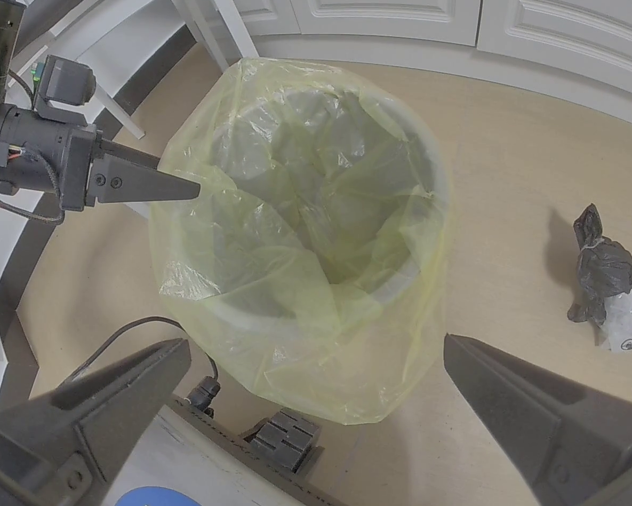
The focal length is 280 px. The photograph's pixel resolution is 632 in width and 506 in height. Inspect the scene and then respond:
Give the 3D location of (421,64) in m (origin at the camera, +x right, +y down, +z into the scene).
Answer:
(0.242, -0.410, 0.503)

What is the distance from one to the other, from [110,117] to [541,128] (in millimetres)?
1177

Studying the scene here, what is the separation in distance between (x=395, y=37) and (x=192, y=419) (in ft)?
2.284

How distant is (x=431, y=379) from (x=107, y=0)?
2.103ft

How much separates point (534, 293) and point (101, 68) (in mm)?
1206

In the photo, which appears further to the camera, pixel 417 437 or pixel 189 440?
pixel 417 437

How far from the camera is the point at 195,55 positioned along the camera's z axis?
0.801 metres

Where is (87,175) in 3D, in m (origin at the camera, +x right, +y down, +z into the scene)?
(-0.142, -0.043, 0.135)

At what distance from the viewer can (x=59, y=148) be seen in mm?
123

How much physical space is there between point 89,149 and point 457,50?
0.627 meters

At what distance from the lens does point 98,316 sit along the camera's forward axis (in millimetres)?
519

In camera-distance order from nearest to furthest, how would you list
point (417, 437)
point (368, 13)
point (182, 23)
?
point (417, 437) < point (368, 13) < point (182, 23)

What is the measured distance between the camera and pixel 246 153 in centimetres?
25.4

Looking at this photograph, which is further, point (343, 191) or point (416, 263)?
point (343, 191)

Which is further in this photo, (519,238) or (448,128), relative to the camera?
(448,128)

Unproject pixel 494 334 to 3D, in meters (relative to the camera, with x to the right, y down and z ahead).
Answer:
(0.242, 0.118, 0.340)

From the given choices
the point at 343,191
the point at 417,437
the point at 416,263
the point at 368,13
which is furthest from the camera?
the point at 368,13

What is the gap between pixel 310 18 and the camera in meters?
0.484

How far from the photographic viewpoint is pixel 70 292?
56.7 centimetres

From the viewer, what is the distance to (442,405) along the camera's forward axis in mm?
330

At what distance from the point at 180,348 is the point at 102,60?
1.017 metres

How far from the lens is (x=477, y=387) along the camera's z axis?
0.077m

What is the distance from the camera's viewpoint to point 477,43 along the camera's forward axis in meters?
0.391
